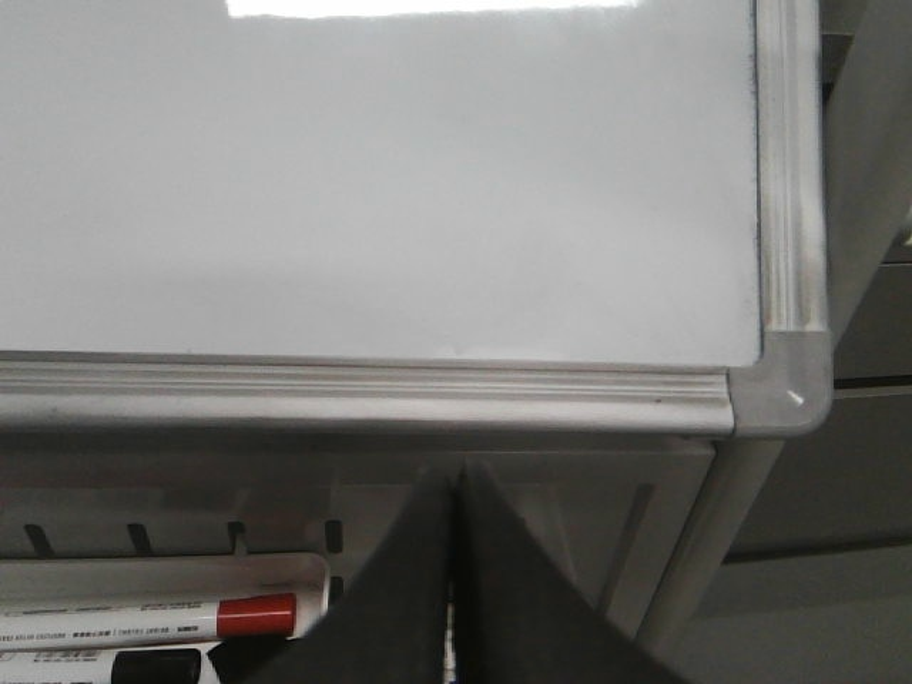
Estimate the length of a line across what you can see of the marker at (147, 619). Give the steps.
Physical size ≈ 1.6 cm
Endpoints: (147, 603), (149, 643)
Apparent size = √((149 - 147)² + (643 - 603)²) = 40 px
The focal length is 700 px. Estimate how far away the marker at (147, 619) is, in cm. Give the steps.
Distance = focal length × physical size / apparent size = 700 × 1.6 / 40 = 28.0 cm
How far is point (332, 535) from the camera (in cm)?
30.7
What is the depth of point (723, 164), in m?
0.21
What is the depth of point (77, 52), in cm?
19.4
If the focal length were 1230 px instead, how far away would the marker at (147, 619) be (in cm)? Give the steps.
Distance = focal length × physical size / apparent size = 1230 × 1.6 / 40 = 49.2 cm
